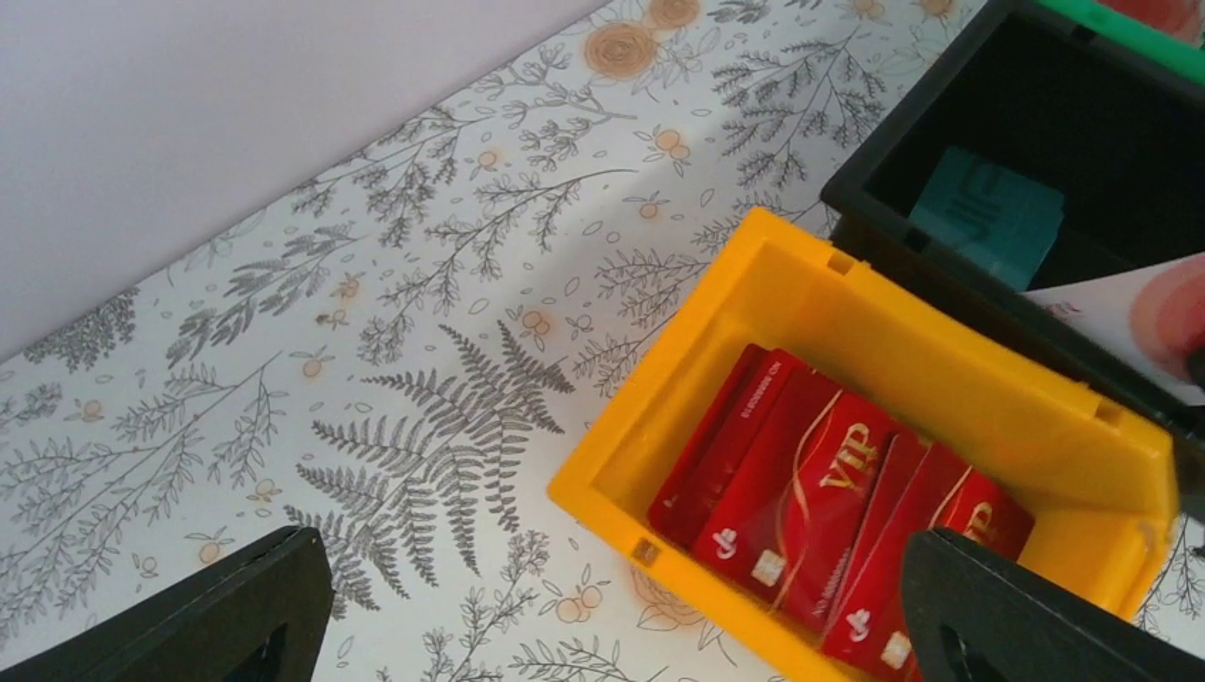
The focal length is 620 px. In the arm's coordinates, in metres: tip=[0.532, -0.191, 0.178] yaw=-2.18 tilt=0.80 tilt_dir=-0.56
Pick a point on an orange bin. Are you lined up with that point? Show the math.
Orange bin: pixel (1077, 455)
Where the gripper would land if lowered vertically: (635, 567)
Gap right in the image ≈ 0.141 m
Gap up in the image ≈ 0.032 m
Image right, in the arm's axes = (cos(yaw), sin(yaw)) = (cos(-2.18), sin(-2.18)) = (-0.572, -0.820)
Image up, in the arm's axes = (-sin(yaw), cos(yaw)) = (0.820, -0.572)
Move = gap right * image right + gap up * image up = 0.141 * (-0.572, -0.820) + 0.032 * (0.820, -0.572) = (-0.054, -0.134) m
Goal = tip + move = (0.532, -0.191) + (-0.054, -0.134) = (0.478, -0.325) m
Distance to move = sqrt((-0.054)^2 + (-0.134)^2) = 0.144 m
Lined up (within 0.02 m)? 0.144 >= 0.02, so no
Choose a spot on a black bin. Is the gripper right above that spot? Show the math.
Black bin: pixel (1035, 95)
Where the gripper would land if lowered vertically: (635, 567)
Gap right in the image ≈ 0.161 m
Gap up in the image ≈ 0.172 m
Image right, in the arm's axes = (cos(yaw), sin(yaw)) = (cos(-2.18), sin(-2.18)) = (-0.572, -0.820)
Image up, in the arm's axes = (-sin(yaw), cos(yaw)) = (0.820, -0.572)
Move = gap right * image right + gap up * image up = 0.161 * (-0.572, -0.820) + 0.172 * (0.820, -0.572) = (0.049, -0.230) m
Goal = tip + move = (0.532, -0.191) + (0.049, -0.230) = (0.581, -0.421) m
Distance to move = sqrt(0.049^2 + (-0.230)^2) = 0.235 m
Lined up (within 0.02 m)? 0.235 >= 0.02, so no
